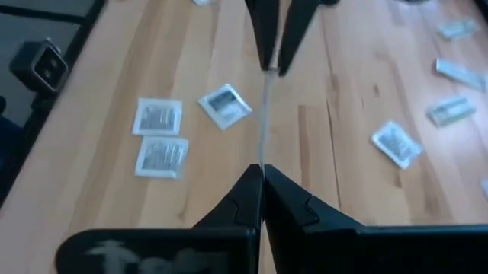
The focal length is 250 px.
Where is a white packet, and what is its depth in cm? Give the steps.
Location: (392, 140)
Opposite edges: (380, 129), (413, 159)
Size in pixels = √((413 − 380)² + (159 − 129)²) = 45 px
True size ≈ 5.7 cm
Distance from the camera = focal length × true size ÷ size in pixels = 250 × 5.7 ÷ 45 = 31.7 cm
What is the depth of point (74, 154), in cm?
28.6
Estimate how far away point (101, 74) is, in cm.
34.3
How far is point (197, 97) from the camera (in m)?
0.34
